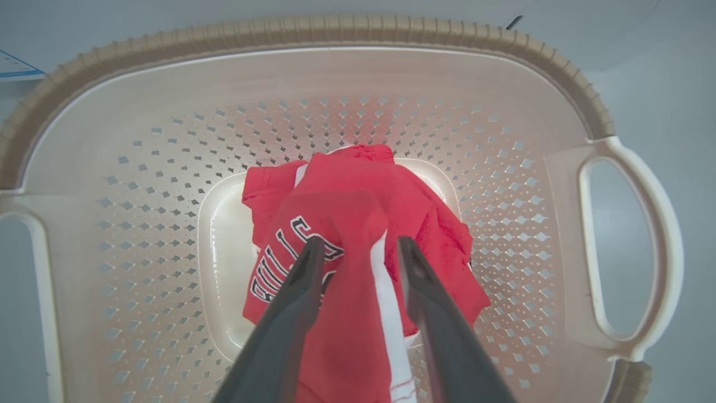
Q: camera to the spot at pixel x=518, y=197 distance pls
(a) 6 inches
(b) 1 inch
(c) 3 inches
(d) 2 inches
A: (a) 6 inches
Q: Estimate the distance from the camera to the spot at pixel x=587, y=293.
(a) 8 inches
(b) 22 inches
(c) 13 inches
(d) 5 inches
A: (d) 5 inches
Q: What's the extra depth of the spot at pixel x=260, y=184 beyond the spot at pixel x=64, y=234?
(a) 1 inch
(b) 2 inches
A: (b) 2 inches
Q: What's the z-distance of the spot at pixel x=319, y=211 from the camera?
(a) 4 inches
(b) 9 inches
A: (a) 4 inches
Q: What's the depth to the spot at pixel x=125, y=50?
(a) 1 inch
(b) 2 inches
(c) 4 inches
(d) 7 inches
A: (c) 4 inches
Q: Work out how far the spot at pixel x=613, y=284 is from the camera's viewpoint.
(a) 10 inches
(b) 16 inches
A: (a) 10 inches
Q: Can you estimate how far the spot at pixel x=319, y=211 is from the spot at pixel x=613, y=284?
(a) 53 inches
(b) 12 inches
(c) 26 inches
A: (b) 12 inches
